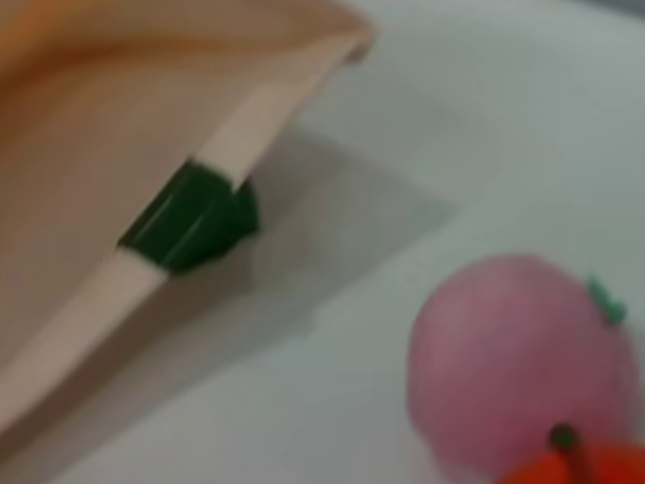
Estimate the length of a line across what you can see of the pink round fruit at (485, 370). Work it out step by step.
Actual span ≈ 6.1 cm
Opposite edges: (407, 395), (622, 327)
Span in the image = sqrt((622 - 407)^2 + (395 - 327)^2) = 225 px
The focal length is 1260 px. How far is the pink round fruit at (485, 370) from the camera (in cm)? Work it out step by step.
Depth = focal length * actual span / span in the image = 1260 * 6.1 / 225 = 34.2 cm
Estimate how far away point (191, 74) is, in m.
0.477
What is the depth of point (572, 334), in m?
0.328
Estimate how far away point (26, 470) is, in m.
0.402
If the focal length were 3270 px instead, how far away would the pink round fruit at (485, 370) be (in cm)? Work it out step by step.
Depth = focal length * actual span / span in the image = 3270 * 6.1 / 225 = 88.7 cm
